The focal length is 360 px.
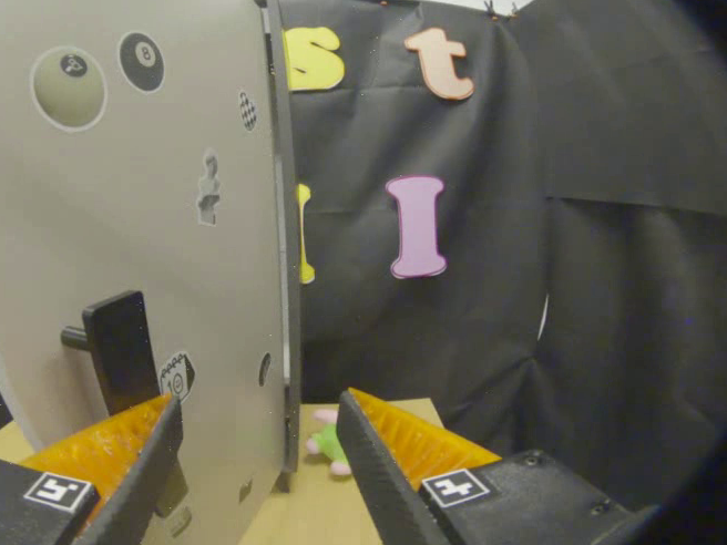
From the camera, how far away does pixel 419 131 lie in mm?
913

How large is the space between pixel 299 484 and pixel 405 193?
0.820 m

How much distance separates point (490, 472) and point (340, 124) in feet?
3.091

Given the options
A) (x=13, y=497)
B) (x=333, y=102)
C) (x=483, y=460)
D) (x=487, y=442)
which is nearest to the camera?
(x=13, y=497)

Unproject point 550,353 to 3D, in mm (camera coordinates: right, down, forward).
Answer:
(631, 288, 1044)

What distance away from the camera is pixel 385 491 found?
0.315ft

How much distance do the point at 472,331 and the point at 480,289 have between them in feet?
0.479

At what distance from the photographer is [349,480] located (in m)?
0.625

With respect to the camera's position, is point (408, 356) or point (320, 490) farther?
point (408, 356)

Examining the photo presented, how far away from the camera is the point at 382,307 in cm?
100.2

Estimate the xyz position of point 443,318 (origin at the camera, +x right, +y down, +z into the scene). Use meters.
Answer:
(0.240, 0.149, 1.039)

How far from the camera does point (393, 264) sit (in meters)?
0.978

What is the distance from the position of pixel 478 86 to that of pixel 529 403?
1148mm

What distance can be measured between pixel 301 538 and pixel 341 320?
2.145 feet

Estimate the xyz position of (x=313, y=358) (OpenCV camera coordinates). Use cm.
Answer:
(-13.5, 28.2, 101.0)

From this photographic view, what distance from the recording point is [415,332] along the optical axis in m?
1.036

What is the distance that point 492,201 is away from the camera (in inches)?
38.77

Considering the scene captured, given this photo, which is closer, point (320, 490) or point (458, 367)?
point (320, 490)

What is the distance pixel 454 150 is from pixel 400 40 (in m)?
0.400

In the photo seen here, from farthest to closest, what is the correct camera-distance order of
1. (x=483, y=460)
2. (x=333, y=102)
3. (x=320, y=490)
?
(x=333, y=102), (x=320, y=490), (x=483, y=460)

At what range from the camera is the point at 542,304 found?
108.1 cm

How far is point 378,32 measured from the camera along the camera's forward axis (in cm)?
84.0
